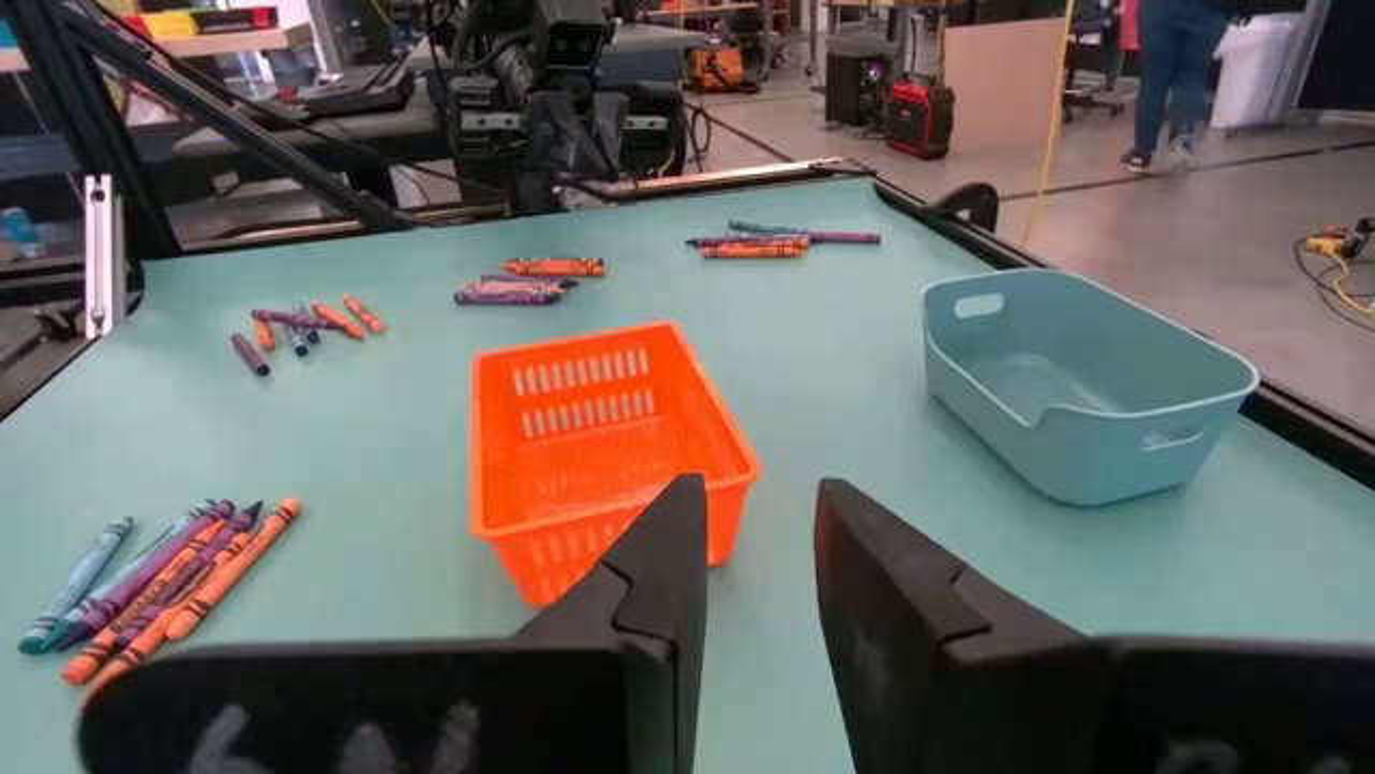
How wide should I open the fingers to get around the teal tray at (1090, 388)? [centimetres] 15.6 centimetres
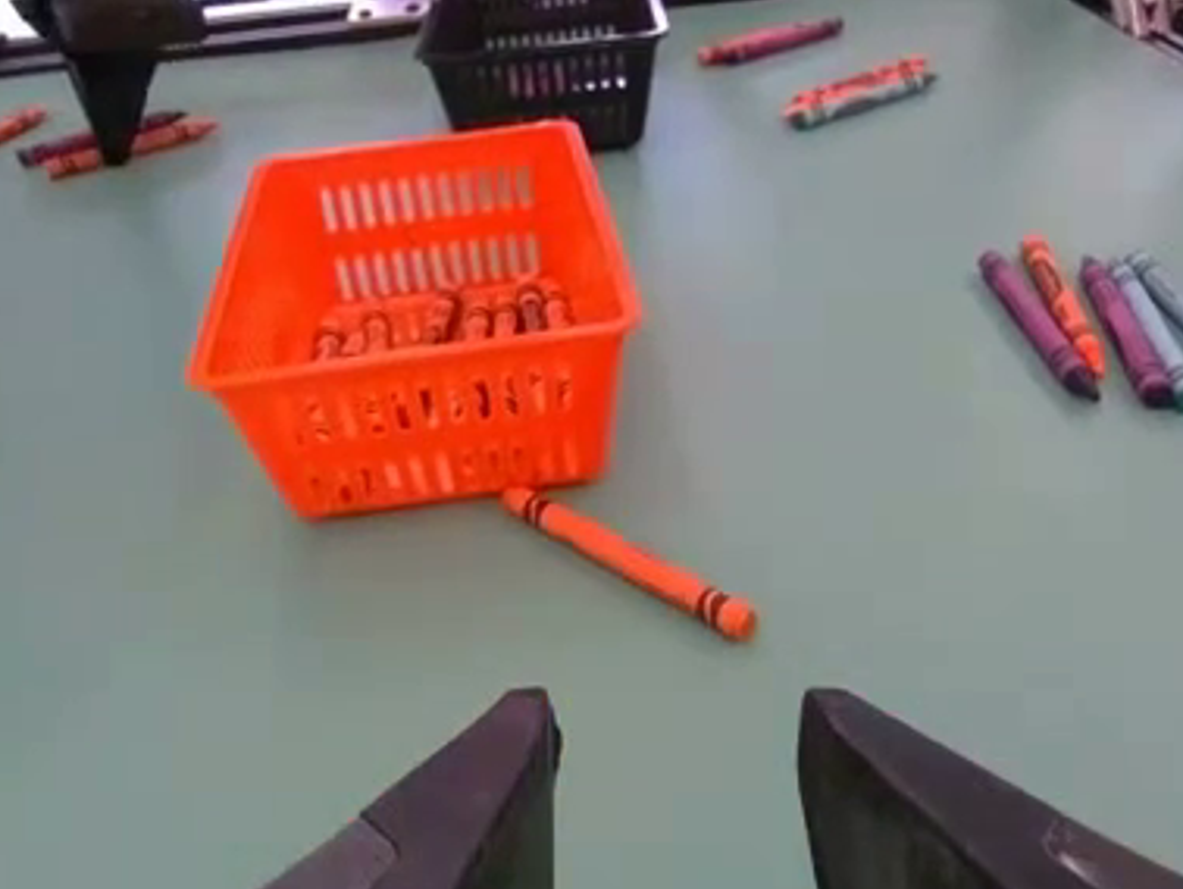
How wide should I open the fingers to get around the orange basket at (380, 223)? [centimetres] 12.6 centimetres
